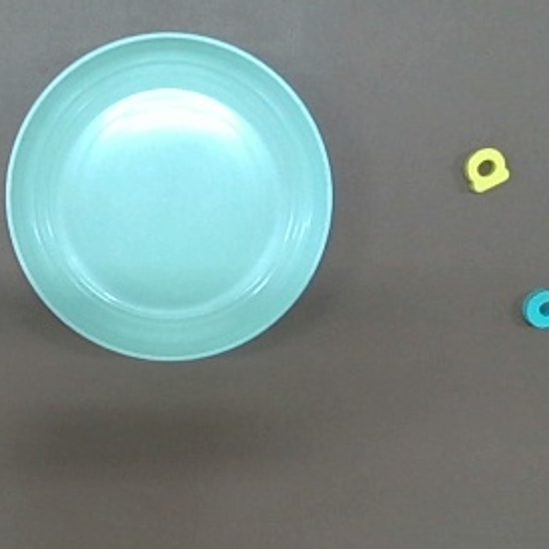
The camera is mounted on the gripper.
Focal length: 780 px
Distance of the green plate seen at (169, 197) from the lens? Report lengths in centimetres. 49.1 centimetres
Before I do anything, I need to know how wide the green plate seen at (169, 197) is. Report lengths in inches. 7.7 inches
